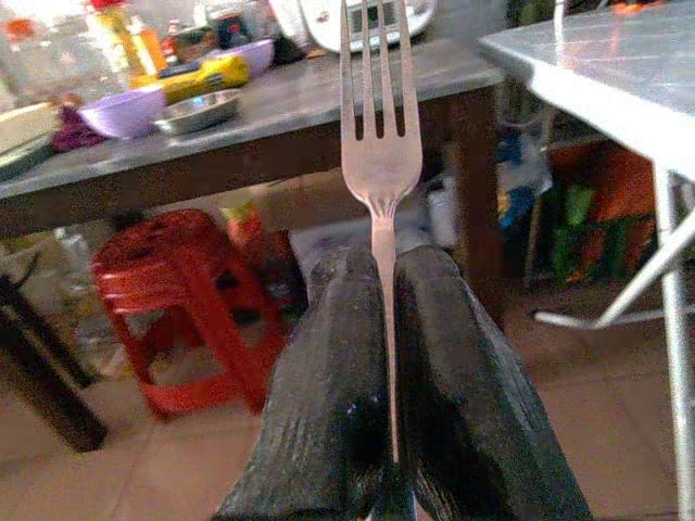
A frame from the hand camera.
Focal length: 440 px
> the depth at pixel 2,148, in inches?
32.1
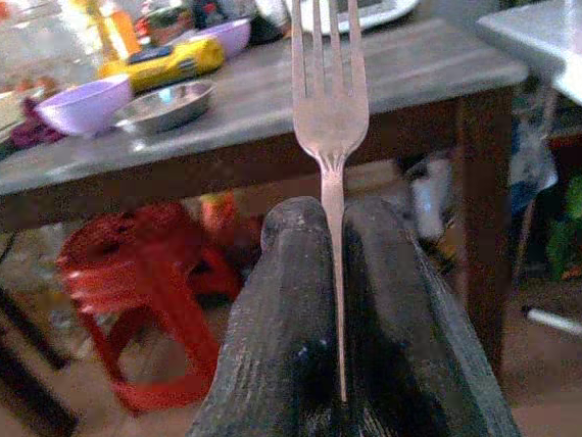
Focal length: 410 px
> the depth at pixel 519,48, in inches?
21.8
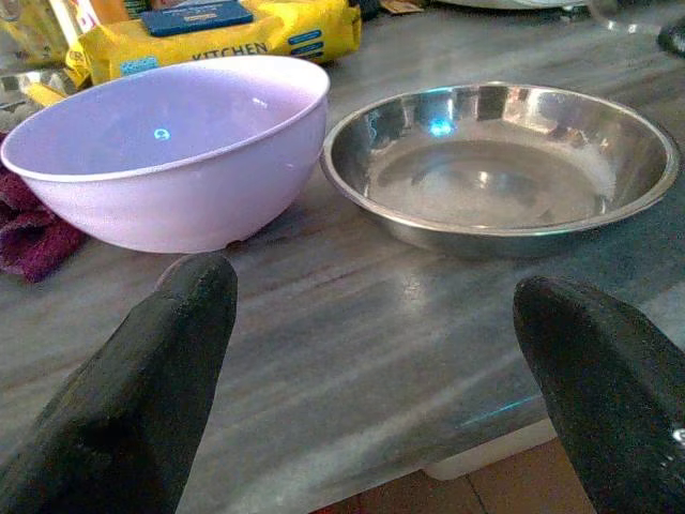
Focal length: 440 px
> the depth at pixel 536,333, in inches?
3.6
